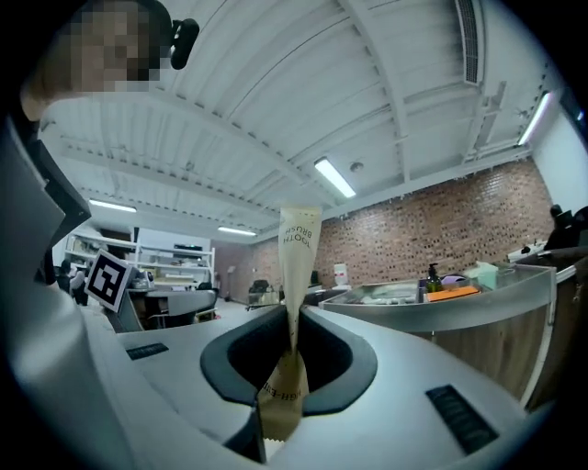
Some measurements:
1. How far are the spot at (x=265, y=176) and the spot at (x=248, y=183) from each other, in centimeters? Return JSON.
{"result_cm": 51.1}
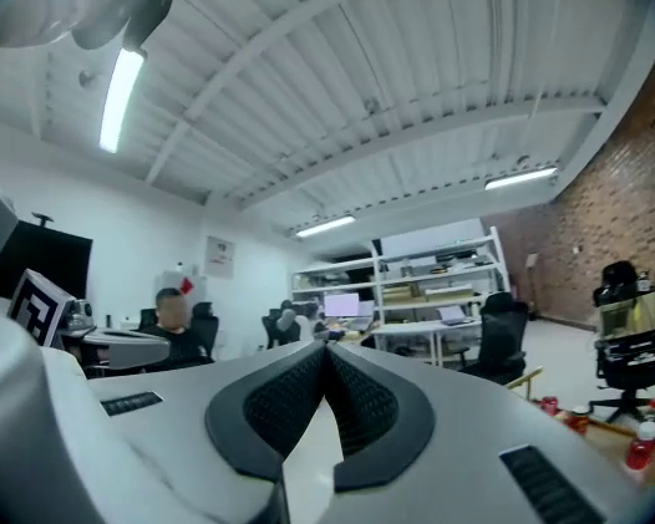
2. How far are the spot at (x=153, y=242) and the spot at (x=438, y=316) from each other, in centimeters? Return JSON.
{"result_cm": 528.2}
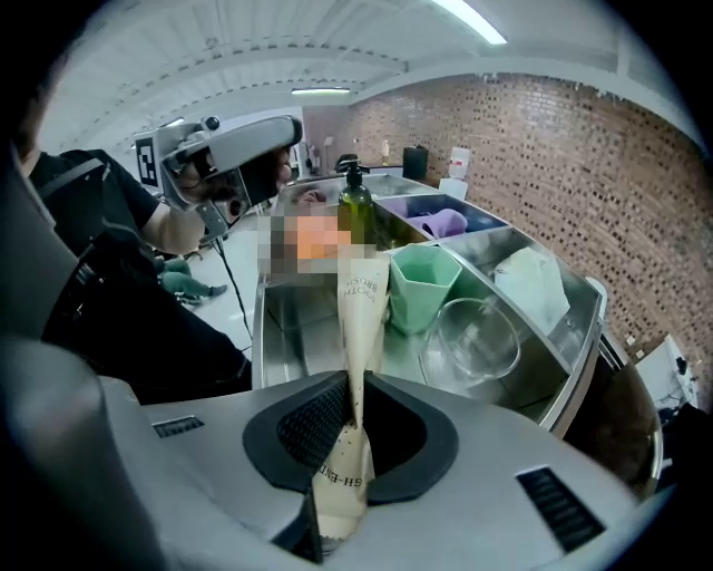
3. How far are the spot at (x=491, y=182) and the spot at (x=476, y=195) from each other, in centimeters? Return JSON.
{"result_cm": 40.9}
